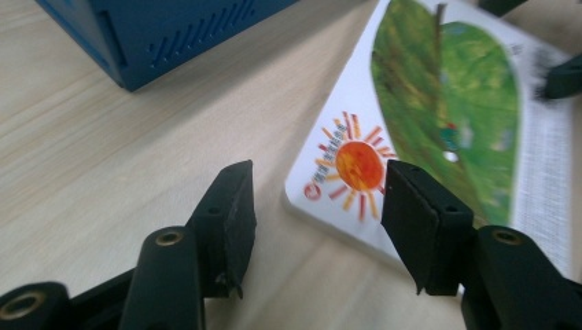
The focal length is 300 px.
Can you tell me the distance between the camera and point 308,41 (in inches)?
6.62

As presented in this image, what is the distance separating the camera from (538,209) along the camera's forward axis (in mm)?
143

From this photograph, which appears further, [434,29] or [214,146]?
[434,29]

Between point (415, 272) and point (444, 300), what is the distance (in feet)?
0.196

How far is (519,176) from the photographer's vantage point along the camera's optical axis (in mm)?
148

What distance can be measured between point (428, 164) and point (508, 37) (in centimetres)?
12.5

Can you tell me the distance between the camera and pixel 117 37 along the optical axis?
10.4 cm

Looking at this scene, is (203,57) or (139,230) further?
(203,57)

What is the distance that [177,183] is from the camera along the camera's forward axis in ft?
0.395

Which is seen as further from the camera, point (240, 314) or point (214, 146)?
point (214, 146)

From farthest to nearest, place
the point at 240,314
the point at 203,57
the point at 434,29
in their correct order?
1. the point at 434,29
2. the point at 203,57
3. the point at 240,314

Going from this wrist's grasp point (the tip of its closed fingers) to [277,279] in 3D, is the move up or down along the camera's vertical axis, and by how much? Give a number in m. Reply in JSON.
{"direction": "down", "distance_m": 0.036}

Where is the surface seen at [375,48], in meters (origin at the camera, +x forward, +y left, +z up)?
(0.163, -0.046, 0.064)

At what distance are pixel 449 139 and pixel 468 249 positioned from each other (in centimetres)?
9.3

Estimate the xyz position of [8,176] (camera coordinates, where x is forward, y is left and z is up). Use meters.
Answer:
(0.108, 0.103, -0.004)

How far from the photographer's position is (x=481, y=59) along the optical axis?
177mm

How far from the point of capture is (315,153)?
132mm

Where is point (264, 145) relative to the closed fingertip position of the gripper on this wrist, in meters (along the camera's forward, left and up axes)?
(0.021, 0.022, 0.017)

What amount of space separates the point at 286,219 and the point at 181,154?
0.052 meters

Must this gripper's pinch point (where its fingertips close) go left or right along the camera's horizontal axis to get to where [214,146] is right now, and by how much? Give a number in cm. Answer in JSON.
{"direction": "left", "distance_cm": 4.3}

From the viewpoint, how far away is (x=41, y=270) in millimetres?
99

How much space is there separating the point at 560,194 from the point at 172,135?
0.191m

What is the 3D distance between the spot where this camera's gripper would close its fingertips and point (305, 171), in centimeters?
1.6

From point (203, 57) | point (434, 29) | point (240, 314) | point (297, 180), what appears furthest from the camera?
point (434, 29)

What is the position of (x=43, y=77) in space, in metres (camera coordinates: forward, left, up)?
(0.126, 0.106, 0.037)

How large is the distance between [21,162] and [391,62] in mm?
173

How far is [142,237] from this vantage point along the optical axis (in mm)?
110
